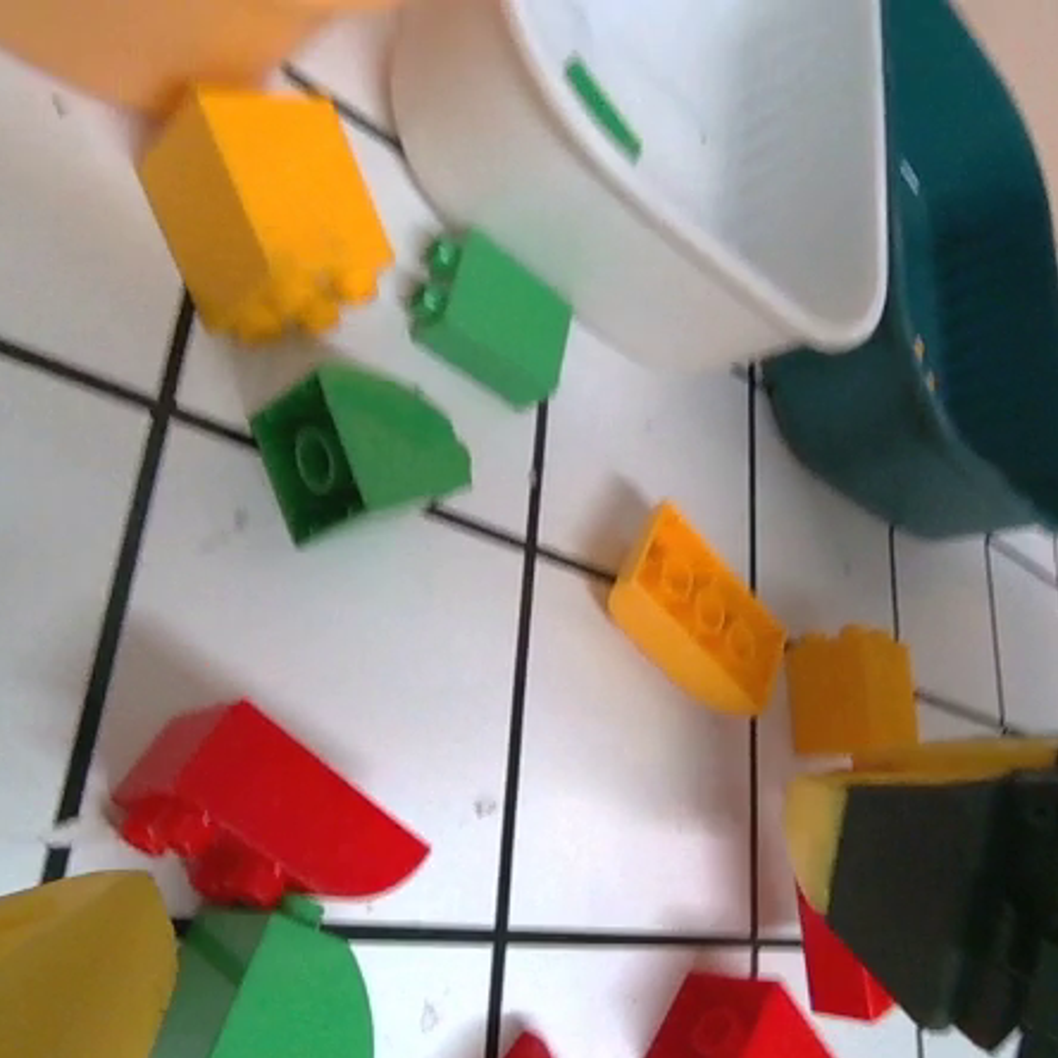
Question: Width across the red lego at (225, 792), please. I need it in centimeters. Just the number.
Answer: 5

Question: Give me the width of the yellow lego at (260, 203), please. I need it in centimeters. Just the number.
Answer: 4

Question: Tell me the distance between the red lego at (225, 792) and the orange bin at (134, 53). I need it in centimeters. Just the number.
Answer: 14

